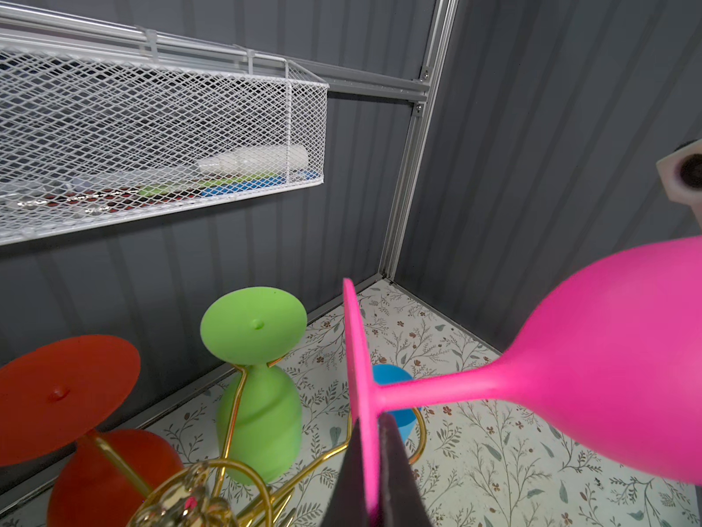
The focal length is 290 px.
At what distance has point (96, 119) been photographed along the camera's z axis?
24.8 centimetres

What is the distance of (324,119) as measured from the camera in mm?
347

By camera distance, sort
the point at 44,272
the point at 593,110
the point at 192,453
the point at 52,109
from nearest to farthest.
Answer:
the point at 52,109, the point at 44,272, the point at 192,453, the point at 593,110

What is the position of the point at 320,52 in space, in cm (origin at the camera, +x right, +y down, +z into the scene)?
(-4.3, -29.4, 44.4)

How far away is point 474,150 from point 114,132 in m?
0.606

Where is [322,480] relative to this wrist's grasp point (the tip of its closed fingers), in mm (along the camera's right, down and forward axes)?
(-46, 239, 332)

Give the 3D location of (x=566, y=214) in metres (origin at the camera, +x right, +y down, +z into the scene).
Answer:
(0.417, -0.088, 0.536)

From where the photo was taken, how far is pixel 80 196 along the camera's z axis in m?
0.244

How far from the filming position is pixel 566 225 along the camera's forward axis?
1.781ft

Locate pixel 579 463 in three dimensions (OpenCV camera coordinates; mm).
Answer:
(392, 320, 472)

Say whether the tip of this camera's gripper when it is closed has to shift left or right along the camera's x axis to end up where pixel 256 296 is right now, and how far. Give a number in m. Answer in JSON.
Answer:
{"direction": "left", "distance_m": 0.084}

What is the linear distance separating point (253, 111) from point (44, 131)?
0.153 m

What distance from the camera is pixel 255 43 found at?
1.236ft

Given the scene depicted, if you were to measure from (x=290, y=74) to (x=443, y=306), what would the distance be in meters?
0.635

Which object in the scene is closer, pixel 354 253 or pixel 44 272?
pixel 44 272

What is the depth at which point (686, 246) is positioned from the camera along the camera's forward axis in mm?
77

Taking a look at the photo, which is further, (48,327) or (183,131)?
(48,327)

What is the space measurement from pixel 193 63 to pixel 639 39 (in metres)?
0.615

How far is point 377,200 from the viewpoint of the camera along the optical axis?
730 millimetres

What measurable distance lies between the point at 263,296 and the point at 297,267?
368 millimetres

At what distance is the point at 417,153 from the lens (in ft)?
2.325

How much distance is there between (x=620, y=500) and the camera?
1.421 ft

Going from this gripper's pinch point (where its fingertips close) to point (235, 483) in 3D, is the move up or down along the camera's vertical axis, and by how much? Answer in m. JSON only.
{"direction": "down", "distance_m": 0.228}

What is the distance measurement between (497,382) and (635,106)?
1.967ft

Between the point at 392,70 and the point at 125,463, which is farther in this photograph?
the point at 392,70

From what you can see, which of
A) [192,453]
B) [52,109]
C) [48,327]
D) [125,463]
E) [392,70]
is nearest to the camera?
[125,463]

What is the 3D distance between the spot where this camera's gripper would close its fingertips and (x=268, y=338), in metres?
0.147
